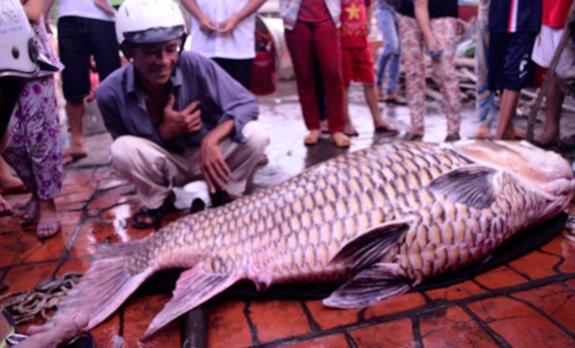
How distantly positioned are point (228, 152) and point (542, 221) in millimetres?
1928

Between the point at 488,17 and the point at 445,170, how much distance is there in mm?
2606

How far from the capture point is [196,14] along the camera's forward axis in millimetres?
4027

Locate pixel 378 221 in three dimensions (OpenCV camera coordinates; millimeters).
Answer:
(399, 206, 2092)

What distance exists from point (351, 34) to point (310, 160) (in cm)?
146

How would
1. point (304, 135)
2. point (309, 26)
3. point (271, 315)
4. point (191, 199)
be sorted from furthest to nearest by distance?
point (304, 135)
point (309, 26)
point (191, 199)
point (271, 315)

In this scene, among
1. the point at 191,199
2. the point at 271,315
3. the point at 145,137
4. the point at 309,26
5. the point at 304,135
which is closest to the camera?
the point at 271,315

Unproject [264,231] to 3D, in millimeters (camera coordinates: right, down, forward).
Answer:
(-104, 259, 2170)

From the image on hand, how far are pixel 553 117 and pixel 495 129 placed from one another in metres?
0.84

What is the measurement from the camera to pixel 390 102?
23.2 feet

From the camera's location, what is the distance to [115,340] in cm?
204

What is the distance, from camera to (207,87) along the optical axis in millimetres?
3119

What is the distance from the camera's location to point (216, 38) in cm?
402

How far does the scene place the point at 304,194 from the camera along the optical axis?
2189 mm

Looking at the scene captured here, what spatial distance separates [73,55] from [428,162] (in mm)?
3513

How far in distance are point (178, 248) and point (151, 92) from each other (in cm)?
124

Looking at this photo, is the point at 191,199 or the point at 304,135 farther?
the point at 304,135

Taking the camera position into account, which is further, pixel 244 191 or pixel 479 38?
pixel 479 38

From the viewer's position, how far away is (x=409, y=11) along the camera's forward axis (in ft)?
14.6

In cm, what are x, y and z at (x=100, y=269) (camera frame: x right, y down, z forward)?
(-93, 48, 238)

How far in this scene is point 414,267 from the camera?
2111 millimetres

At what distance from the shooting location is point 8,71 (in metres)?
2.22

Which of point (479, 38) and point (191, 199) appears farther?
point (479, 38)
